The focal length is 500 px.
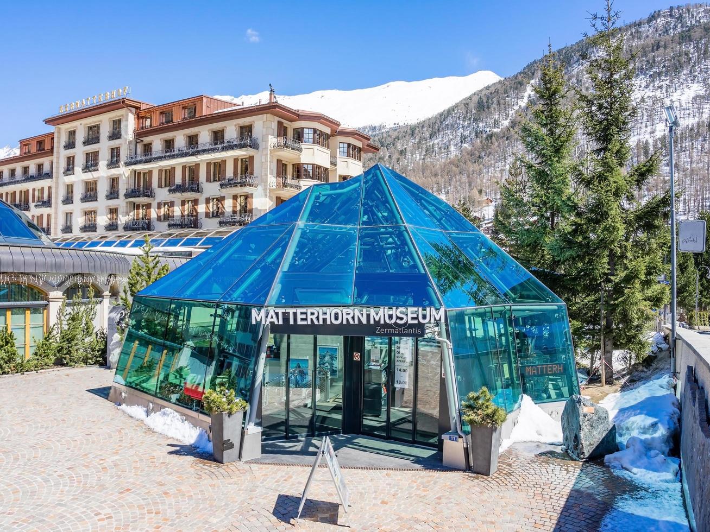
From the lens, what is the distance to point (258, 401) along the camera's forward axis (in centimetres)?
1205

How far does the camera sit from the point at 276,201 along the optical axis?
42.7 m

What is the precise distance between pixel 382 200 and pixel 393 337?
4524 millimetres

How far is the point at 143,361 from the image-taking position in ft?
50.4

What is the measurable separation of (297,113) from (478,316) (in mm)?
33249

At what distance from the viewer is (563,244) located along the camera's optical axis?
2189 cm

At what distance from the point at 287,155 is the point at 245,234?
2722cm

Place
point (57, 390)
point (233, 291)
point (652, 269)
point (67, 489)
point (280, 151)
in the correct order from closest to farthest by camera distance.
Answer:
point (67, 489) → point (233, 291) → point (57, 390) → point (652, 269) → point (280, 151)

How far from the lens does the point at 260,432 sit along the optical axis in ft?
38.4

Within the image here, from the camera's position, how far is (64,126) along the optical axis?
51.6 metres

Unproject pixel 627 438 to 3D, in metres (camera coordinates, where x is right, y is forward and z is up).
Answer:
(6.94, 12.80, -4.40)

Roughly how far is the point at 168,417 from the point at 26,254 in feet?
39.0

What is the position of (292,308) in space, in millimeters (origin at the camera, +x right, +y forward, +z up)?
(-1527, 12100, -1027)

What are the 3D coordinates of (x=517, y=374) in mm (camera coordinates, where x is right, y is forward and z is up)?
(4493, 13845, -3016)

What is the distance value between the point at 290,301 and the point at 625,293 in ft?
48.5

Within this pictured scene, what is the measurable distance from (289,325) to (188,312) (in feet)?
13.3

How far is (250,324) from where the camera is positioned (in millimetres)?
12301

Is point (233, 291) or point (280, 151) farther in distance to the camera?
point (280, 151)

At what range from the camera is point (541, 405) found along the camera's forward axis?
1403cm

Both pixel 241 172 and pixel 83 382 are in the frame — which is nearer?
pixel 83 382

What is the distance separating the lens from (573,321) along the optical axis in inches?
864

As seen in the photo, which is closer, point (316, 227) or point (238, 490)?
point (238, 490)

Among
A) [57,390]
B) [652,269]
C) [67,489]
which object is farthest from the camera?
[652,269]
